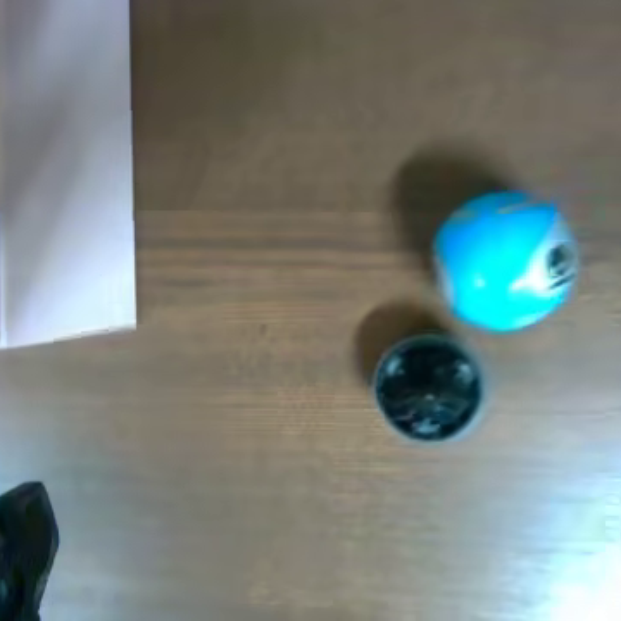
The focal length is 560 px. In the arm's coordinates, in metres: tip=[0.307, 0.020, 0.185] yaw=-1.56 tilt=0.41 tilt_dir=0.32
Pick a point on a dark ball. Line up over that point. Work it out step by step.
Dark ball: pixel (428, 387)
Where the gripper would land: (374, 369)
Offset right in the picture ≈ 0.026 m
Offset up in the picture ≈ -0.007 m
Picture right, in the arm's axes = (cos(yaw), sin(yaw)) = (cos(-1.56), sin(-1.56)) = (0.011, -1.000)
Picture up, in the arm's axes = (-sin(yaw), cos(yaw)) = (1.000, 0.011)
Move = offset right × picture right + offset up × picture up = 0.026 × (0.011, -1.000) + (-0.007) × (1.000, 0.011) = (-0.007, -0.026) m
Target = tip + move = (0.307, 0.020) + (-0.007, -0.026) = (0.300, -0.006) m
Length of the move = √((-0.007)² + (-0.026)²) = 0.027 m
Lined up to begin with (within 0.02 m)? 0.027 ≥ 0.02, so no
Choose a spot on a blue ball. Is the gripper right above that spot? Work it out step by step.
Blue ball: pixel (506, 259)
Where the gripper would land: (374, 369)
Offset right in the picture ≈ 0.054 m
Offset up in the picture ≈ 0.050 m
Picture right, in the arm's axes = (cos(yaw), sin(yaw)) = (cos(-1.56), sin(-1.56)) = (0.011, -1.000)
Picture up, in the arm's axes = (-sin(yaw), cos(yaw)) = (1.000, 0.011)
Move = offset right × picture right + offset up × picture up = 0.054 × (0.011, -1.000) + 0.050 × (1.000, 0.011) = (0.051, -0.053) m
Target = tip + move = (0.307, 0.020) + (0.051, -0.053) = (0.358, -0.033) m
Length of the move = √(0.051² + (-0.053)²) = 0.074 m
Lined up (within 0.02 m)? 0.074 ≥ 0.02, so no
